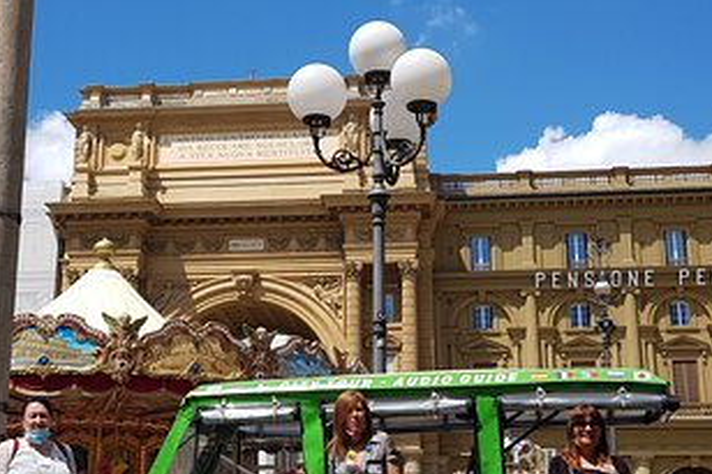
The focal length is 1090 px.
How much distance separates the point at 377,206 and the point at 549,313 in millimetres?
31241

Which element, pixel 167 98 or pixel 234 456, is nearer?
pixel 234 456

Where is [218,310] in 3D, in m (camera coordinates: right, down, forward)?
(-5.02, 2.71, 39.49)

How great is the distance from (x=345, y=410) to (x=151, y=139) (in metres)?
35.7

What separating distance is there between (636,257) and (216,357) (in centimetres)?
2907

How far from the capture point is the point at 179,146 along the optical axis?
40766 millimetres

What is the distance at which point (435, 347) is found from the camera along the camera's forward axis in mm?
40693

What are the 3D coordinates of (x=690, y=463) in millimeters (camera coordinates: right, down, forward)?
(12042, 8167, 38825)

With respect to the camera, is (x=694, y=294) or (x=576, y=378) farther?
(x=694, y=294)

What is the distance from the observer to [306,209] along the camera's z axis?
39.0 m

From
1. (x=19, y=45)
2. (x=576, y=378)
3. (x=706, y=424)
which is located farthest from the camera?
(x=706, y=424)

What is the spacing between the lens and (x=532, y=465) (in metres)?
16.6

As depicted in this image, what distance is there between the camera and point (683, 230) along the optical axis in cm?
4183

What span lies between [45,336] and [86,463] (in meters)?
3.65

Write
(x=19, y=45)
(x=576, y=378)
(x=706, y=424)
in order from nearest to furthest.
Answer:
1. (x=576, y=378)
2. (x=19, y=45)
3. (x=706, y=424)

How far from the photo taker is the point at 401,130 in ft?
40.1

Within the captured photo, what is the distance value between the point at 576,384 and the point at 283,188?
3351 cm

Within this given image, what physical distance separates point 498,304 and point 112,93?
16.7 meters

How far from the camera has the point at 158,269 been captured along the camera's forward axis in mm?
39764

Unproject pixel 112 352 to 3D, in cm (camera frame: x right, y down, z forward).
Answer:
(-339, 161, 1498)

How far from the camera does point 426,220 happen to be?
39719 millimetres

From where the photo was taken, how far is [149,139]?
40.5 metres

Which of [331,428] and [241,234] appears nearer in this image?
[331,428]
